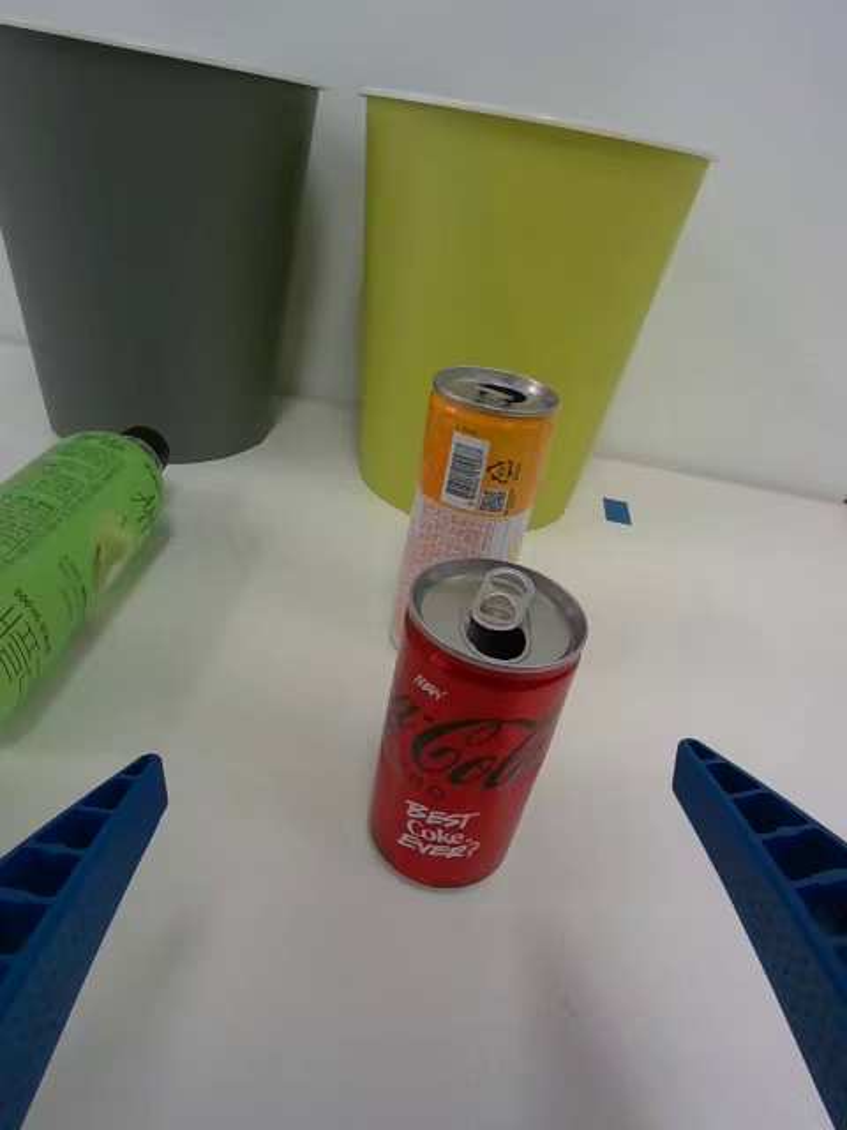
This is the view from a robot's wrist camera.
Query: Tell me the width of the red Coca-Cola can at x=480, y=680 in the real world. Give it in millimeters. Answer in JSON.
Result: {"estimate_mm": 49}
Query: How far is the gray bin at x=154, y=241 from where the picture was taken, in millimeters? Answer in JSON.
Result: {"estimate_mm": 380}
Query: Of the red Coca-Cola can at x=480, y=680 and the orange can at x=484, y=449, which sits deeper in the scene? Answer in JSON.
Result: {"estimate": "orange can"}
